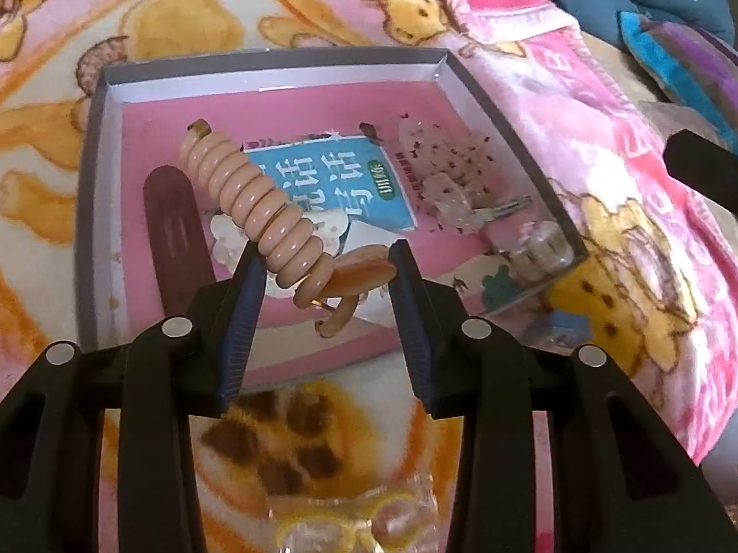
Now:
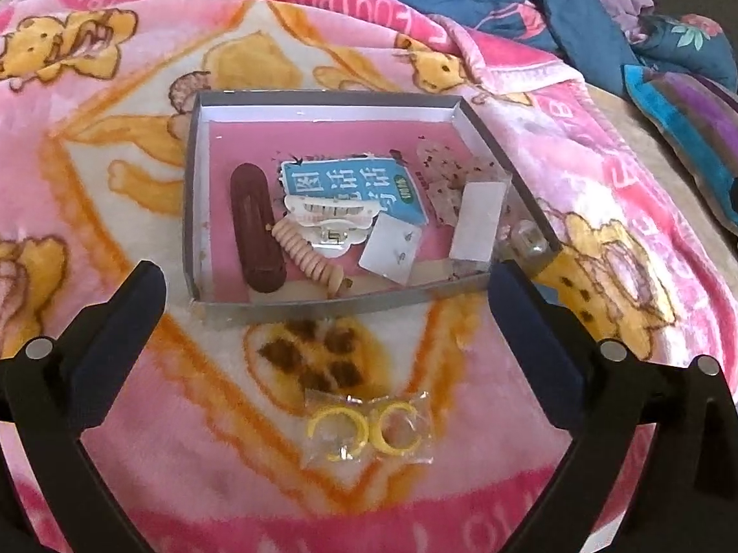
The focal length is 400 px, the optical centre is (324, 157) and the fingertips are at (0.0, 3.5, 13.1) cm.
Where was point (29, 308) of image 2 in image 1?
out of view
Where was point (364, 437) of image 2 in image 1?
[350, 542]
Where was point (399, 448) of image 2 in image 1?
[395, 546]
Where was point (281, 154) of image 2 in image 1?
[216, 142]
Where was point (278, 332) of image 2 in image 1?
[225, 411]
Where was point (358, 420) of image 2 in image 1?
[342, 526]
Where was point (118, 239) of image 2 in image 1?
[13, 285]
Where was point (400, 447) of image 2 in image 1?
[396, 545]
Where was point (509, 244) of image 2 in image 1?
[526, 255]
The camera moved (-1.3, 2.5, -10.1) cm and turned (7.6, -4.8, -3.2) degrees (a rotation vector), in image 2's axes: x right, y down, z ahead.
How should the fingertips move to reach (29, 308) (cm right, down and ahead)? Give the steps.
Match in image 1: out of view, so can't triangulate
Depth by eye ≈ 21.3 cm
Right of the camera ≈ -21.2 cm
Down from the camera ≈ 10.9 cm
Offset = (right, down, depth) - fingertips = (-21.2, 10.9, 21.3) - (0.0, 3.5, 13.1) = (-21.2, 7.4, 8.2) cm
Between the fingers? no
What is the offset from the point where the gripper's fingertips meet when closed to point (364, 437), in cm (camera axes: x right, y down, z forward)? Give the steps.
Match in image 1: (350, 542)
Lens distortion: too large to triangulate
Depth by eye ≈ 19.4 cm
Right of the camera ≈ 2.3 cm
Down from the camera ≈ 16.7 cm
Offset = (right, down, depth) - fingertips = (2.3, 16.7, 19.4) - (0.0, 3.5, 13.1) = (2.3, 13.2, 6.3) cm
Between the fingers? no
